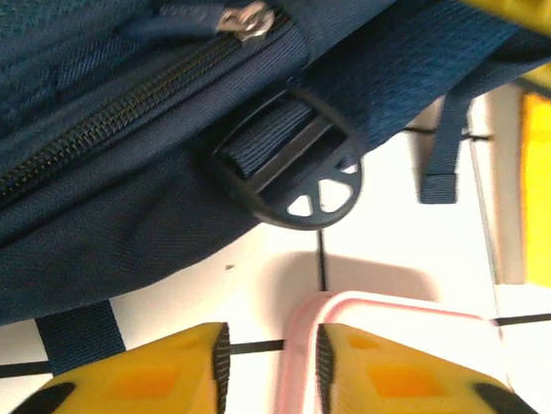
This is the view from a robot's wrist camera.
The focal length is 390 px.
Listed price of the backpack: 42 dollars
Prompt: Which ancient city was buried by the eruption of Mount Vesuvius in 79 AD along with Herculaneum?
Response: Pompeii

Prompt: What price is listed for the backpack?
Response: 42 dollars

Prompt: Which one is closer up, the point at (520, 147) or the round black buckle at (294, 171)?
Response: the round black buckle at (294, 171)

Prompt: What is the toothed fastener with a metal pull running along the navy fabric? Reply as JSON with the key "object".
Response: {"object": "zipper"}

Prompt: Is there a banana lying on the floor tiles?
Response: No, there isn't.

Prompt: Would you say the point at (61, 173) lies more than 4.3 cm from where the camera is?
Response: yes

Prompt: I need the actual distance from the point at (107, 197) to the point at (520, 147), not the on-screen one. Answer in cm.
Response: 22.9 cm

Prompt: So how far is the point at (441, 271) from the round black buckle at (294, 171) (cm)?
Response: 12.8 cm

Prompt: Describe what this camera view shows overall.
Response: A dark navy fabric bag with a zipper, straps and a plastic fastener lies on a white tiled floor with dark grout lines. A pale pink item with rounded corners is near the bottom, and something yellow is at the right edge. Yellow-orange gripper fingers with black ridged tips reach in from the bottom.

